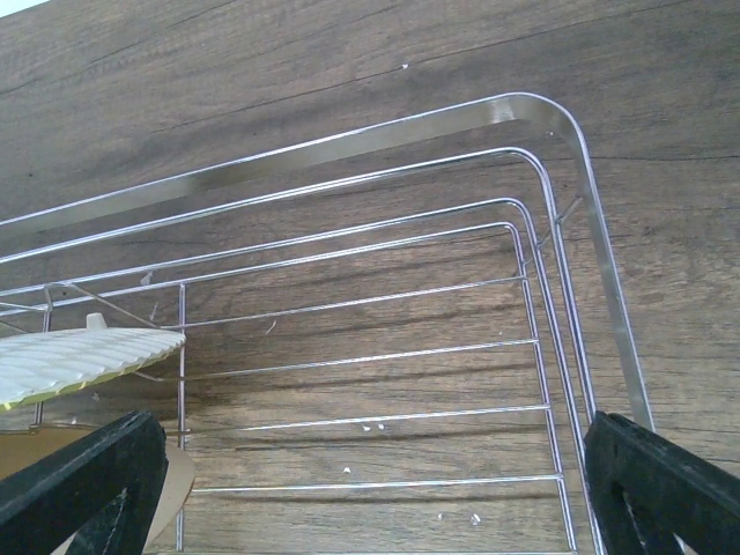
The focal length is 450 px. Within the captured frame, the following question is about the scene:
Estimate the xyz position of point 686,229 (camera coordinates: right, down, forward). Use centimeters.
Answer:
(16.0, -2.4, 22.4)

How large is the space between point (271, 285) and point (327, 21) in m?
0.193

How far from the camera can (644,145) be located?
238 mm

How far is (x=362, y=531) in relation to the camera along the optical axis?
236 mm

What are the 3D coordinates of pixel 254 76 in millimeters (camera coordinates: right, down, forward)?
(-82, -146, 327)

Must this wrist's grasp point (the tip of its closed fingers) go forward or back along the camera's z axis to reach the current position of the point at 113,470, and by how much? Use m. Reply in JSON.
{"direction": "back", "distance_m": 0.019}

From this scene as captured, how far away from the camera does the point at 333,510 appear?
0.795 ft

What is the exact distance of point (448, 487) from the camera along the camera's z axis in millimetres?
229

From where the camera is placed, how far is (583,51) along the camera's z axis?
0.260 meters

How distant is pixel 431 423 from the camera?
0.781ft

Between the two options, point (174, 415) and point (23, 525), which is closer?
point (23, 525)

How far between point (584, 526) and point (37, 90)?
51.9 cm

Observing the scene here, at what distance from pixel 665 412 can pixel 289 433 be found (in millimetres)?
193

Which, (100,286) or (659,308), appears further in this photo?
(100,286)

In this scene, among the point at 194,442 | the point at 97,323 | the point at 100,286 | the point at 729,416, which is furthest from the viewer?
the point at 100,286

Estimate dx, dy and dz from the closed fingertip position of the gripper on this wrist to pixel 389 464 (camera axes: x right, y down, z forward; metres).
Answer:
(0.010, 0.065, 0.145)

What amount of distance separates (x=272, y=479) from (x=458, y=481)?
0.345 feet

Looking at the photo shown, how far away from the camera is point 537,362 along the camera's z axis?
225mm

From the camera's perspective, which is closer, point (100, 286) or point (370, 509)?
point (370, 509)

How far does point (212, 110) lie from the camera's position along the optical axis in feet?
1.088

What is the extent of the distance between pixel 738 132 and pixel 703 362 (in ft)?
0.390

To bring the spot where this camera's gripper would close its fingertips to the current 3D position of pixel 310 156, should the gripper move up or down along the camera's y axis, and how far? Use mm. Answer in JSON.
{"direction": "up", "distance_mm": 80}

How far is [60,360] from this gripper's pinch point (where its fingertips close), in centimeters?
13.8

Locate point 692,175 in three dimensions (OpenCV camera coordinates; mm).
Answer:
(166, -52, 228)

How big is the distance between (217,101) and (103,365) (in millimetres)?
231

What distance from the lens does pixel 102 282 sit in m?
0.324

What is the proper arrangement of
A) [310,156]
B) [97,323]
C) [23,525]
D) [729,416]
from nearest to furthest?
[23,525] → [310,156] → [729,416] → [97,323]
